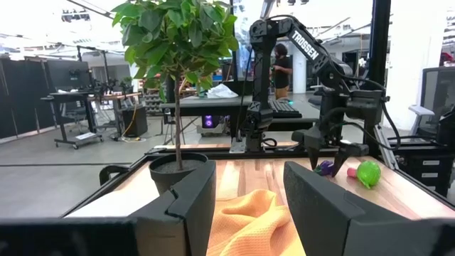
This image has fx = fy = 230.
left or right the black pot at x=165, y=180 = left
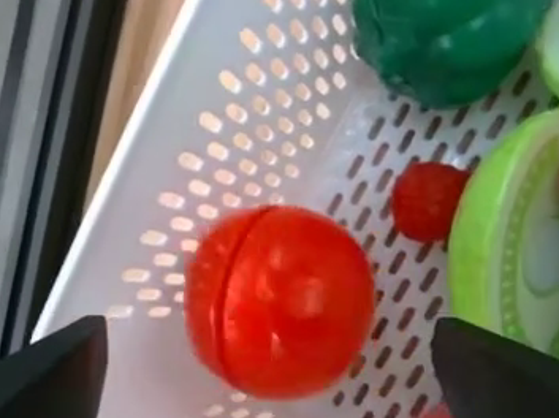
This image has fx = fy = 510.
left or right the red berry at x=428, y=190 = right
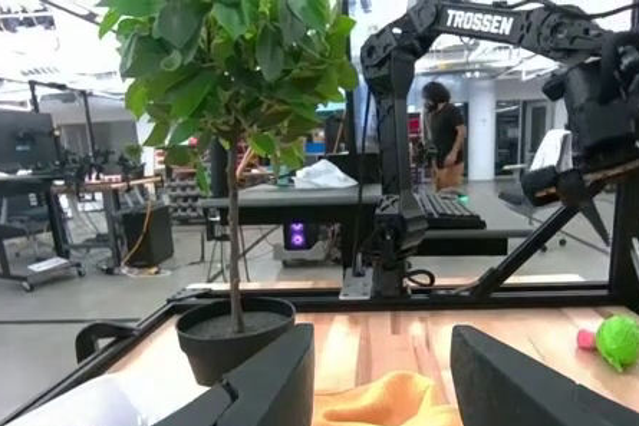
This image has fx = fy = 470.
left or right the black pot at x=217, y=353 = left
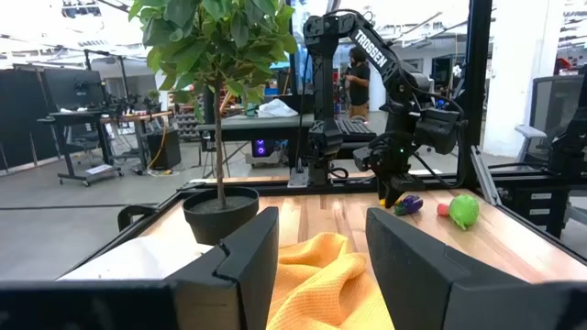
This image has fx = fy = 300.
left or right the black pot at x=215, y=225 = left
